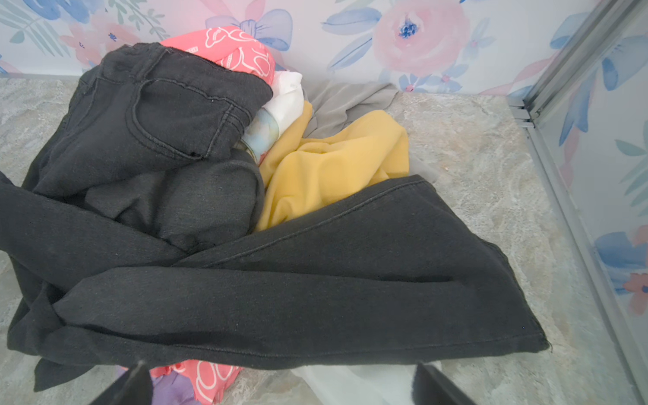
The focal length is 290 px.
How far from the camera would you say the spot at (72, 152) is in centimetres? 22.4 centimeters
For the spot at (581, 11) and the spot at (200, 34), which is farther from the camera? the spot at (581, 11)
Does the spot at (201, 353) appear deeper in the image than the spot at (458, 230)? Answer yes or no. no
I need the actual distance from the spot at (358, 204) to the spot at (72, 152), not the on-screen one. [centimetres] 25.6 centimeters
How far into the scene is the spot at (257, 178), counting from the camera in centimetres? 24.3 centimeters
For this image, determine the depth of the spot at (358, 204). [centimetres] 27.8 centimeters
